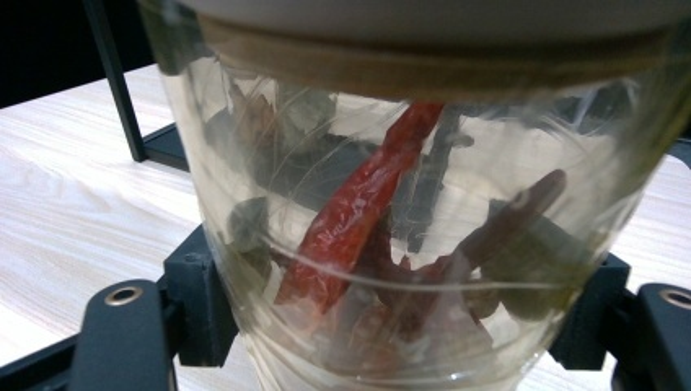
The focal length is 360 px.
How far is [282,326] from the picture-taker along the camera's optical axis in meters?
0.069

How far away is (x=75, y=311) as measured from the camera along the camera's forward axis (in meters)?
0.216

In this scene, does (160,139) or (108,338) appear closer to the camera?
(108,338)

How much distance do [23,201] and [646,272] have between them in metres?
0.505

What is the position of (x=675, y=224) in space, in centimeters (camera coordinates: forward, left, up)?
(31.3, -29.4, -2.6)

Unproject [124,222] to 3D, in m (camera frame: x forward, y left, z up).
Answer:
(0.284, 0.178, -0.022)

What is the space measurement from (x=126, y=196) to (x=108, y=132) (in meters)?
0.145

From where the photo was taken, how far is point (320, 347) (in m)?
0.067

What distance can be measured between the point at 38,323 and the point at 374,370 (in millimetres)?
240

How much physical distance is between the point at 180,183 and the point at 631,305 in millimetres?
338

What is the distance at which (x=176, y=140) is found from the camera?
36.3 centimetres

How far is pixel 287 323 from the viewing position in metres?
0.068

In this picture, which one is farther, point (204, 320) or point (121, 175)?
point (121, 175)

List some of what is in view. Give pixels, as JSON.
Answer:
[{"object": "jar", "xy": [408, 237]}]

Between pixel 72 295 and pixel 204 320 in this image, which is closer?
pixel 204 320

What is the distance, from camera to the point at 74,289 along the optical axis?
9.06 inches

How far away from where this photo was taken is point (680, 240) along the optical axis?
29.5 centimetres

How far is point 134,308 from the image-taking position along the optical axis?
0.061 m
